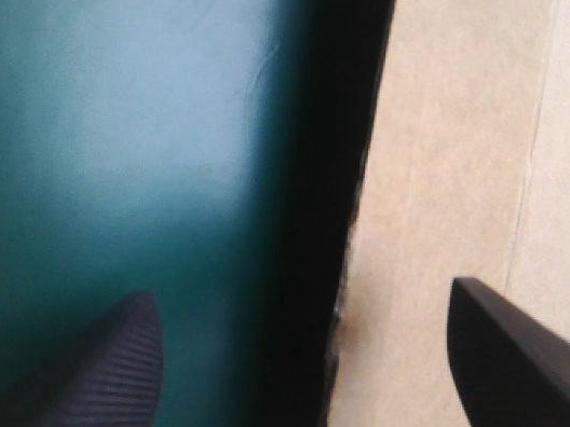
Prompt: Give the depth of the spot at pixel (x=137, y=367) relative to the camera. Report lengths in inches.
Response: 4.2 in

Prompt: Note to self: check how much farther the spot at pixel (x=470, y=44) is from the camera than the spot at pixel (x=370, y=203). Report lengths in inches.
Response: 0.9 in

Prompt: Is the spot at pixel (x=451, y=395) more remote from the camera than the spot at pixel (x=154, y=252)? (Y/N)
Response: Y

